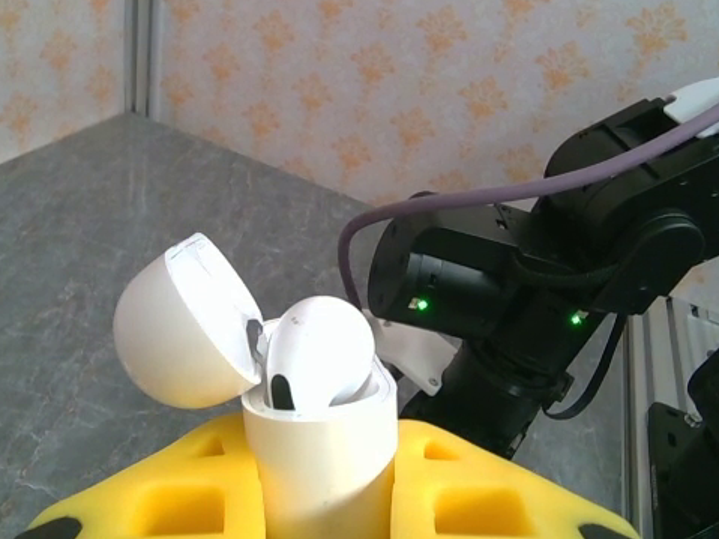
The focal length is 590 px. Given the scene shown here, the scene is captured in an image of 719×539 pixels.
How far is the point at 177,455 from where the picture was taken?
76 millimetres

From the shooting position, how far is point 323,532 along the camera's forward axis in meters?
0.07

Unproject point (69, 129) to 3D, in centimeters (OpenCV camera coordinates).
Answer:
(-39.2, -18.8, 76.3)

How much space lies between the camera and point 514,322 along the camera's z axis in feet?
1.04

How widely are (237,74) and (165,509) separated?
0.80 metres

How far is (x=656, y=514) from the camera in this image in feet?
1.55

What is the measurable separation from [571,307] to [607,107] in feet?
1.45

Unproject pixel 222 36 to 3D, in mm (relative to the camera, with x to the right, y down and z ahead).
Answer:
(-185, -316, 774)

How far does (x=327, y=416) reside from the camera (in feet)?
0.23

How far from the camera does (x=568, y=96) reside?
2.187 feet

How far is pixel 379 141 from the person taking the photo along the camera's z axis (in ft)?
2.53

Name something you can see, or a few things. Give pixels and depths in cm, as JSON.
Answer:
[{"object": "white charging case", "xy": [315, 484], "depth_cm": 7.3}]

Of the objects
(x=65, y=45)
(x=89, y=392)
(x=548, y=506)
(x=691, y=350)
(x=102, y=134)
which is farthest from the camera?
(x=102, y=134)

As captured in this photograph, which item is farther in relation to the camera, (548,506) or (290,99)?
(290,99)

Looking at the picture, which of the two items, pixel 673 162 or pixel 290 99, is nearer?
pixel 673 162

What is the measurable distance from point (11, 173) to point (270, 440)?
691mm

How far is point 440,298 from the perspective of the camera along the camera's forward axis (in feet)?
0.98

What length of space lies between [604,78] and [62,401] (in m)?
0.61
